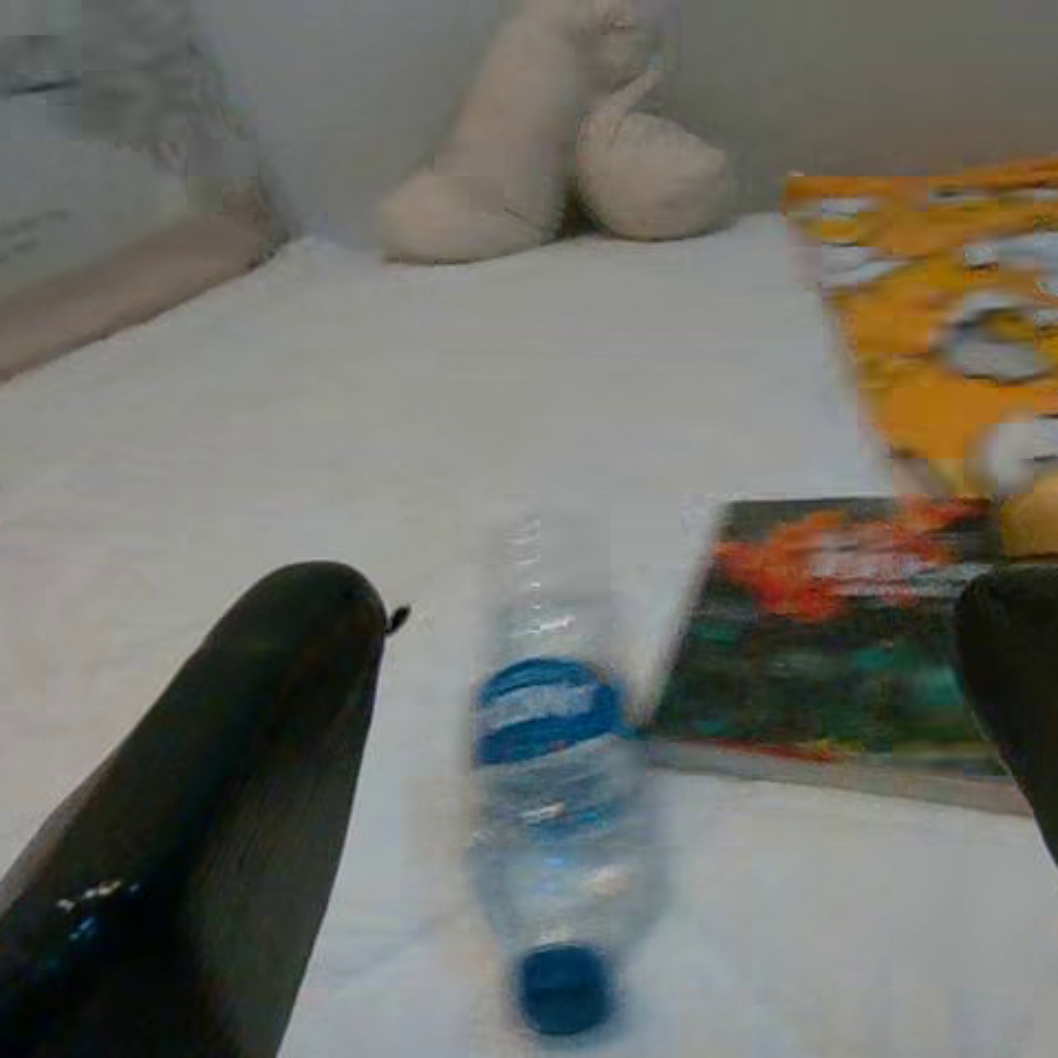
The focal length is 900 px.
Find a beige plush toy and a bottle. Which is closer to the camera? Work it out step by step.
Beige plush toy: pixel (549, 122), depth ≈ 111.0 cm
Bottle: pixel (558, 854), depth ≈ 28.7 cm
Comparison: 28.7 < 111.0
Closer: bottle
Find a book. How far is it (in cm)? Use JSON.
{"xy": [814, 662], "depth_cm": 36.1}
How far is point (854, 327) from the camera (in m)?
0.724
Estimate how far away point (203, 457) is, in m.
0.655
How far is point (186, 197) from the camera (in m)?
1.226
